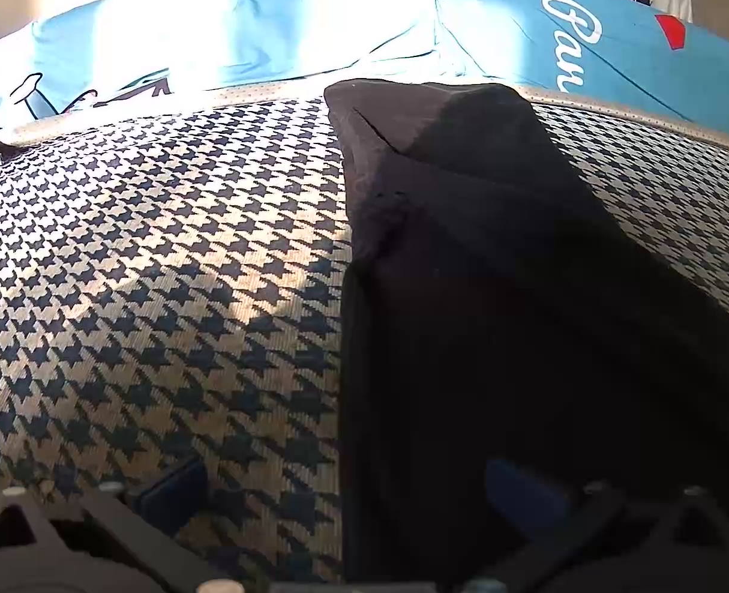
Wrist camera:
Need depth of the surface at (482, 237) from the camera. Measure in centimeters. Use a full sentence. Seen from the camera, the surface at (482, 237) lies at a depth of 24.8 centimeters.
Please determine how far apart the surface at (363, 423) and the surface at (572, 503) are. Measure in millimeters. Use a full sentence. The Euclidean distance from the surface at (363, 423) to the surface at (572, 503) measures 85 millimeters.
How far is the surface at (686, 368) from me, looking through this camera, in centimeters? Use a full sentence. The distance between the lens and the surface at (686, 368) is 17.3 centimeters.
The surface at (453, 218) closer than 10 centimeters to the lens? no
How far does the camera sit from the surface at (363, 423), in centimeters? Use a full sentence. Looking through the camera, the surface at (363, 423) is about 15.5 centimeters away.
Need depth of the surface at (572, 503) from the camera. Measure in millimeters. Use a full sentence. The range from the camera to the surface at (572, 503) is 85 millimeters.
